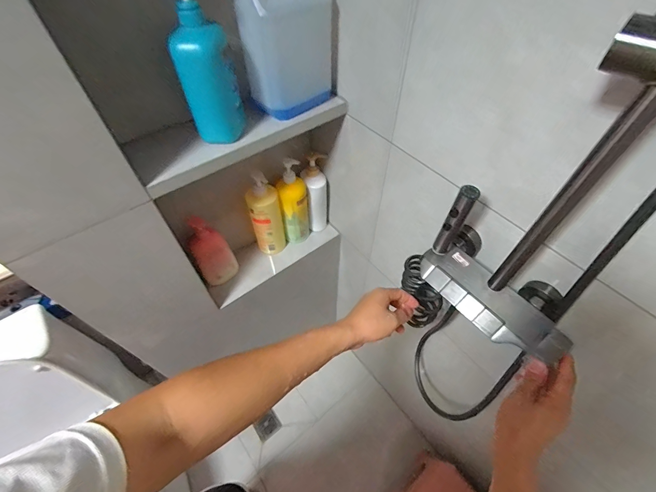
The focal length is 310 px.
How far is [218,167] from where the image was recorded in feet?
1.79

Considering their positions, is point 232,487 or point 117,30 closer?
point 117,30

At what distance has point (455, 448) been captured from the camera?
3.891ft

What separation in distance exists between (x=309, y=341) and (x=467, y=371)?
26.34 inches

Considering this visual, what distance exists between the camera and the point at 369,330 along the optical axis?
1.497 feet

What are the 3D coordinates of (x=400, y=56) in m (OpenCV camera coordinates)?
(0.119, -0.313, 0.514)

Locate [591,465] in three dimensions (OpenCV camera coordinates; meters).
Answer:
(0.558, 0.465, 0.661)

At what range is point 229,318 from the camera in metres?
0.86

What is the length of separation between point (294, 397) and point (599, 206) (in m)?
1.32

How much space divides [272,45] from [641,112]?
0.51 metres

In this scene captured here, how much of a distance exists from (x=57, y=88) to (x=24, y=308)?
0.80 meters

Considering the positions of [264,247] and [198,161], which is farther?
[264,247]

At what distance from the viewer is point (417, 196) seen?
802 mm

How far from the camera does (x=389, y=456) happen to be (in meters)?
1.26

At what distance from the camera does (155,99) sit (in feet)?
1.72

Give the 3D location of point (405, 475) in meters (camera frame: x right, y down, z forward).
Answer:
(0.301, 0.893, 1.213)

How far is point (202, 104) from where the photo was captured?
524mm

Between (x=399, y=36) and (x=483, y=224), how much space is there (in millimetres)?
335

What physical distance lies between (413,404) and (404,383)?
0.279 ft

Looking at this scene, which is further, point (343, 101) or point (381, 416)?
point (381, 416)

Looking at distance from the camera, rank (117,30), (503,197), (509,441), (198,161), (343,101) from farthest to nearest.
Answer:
(343,101) > (198,161) > (503,197) > (509,441) > (117,30)

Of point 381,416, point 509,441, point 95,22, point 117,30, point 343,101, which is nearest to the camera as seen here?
point 95,22

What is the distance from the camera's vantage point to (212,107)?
0.54 metres
